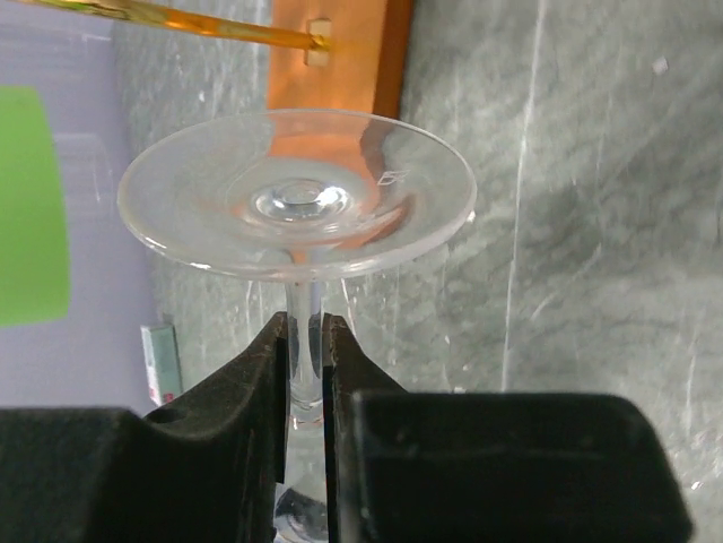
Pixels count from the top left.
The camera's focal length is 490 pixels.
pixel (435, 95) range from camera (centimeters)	25.3
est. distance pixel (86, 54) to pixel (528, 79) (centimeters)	80.8
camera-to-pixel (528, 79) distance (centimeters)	21.2
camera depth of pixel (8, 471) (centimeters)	3.0
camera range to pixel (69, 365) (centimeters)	67.2
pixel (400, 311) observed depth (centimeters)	29.4
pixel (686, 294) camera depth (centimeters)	17.7
